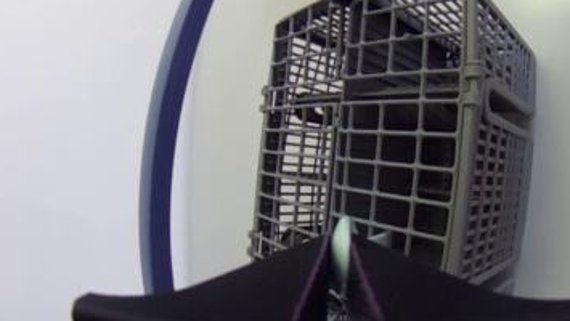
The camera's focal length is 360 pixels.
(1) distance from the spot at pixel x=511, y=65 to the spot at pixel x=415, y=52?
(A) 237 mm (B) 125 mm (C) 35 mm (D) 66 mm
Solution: (D)
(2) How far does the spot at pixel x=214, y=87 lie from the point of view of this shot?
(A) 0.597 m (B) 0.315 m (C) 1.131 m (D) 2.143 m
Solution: (A)
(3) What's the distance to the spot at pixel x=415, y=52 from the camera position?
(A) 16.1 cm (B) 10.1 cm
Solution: (A)
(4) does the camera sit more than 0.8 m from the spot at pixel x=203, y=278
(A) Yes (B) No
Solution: (B)
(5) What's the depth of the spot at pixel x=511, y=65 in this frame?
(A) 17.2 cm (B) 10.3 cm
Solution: (A)
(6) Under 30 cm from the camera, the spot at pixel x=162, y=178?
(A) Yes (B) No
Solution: (A)
